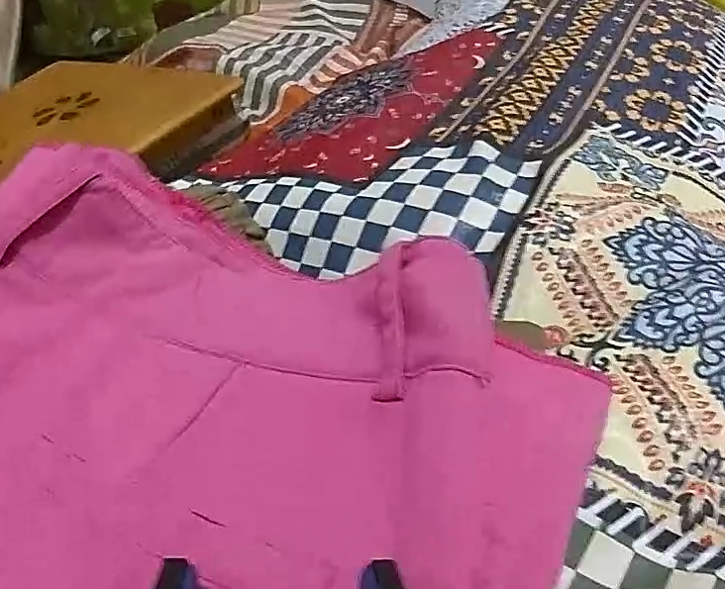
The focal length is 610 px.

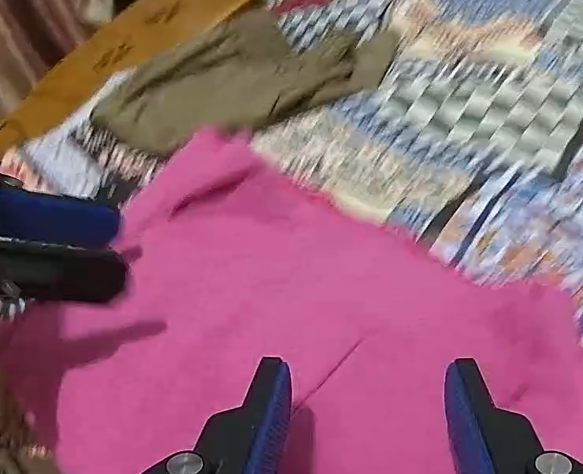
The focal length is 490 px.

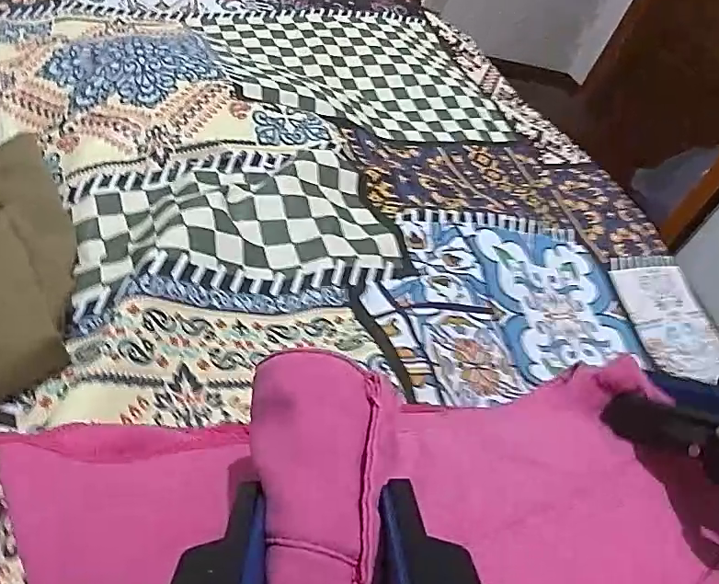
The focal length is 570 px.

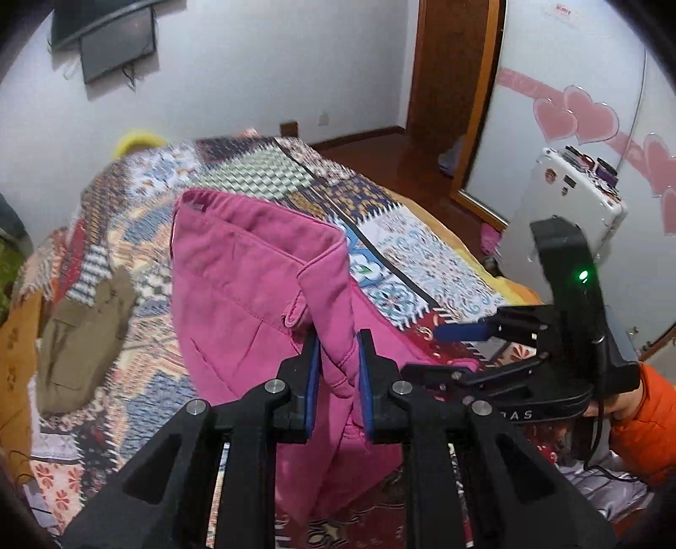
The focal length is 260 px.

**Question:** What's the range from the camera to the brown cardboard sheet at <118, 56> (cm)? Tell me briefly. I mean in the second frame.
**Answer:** Approximately 74.8 cm.

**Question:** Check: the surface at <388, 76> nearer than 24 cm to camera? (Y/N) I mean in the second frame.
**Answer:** N.

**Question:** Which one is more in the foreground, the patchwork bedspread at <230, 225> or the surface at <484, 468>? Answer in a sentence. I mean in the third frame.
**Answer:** The surface at <484, 468> is closer.

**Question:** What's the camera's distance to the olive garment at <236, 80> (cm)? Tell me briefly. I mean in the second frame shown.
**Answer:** 42.1 cm.

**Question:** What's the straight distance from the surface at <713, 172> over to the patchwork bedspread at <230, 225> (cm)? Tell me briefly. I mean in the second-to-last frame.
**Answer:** Around 137.8 cm.

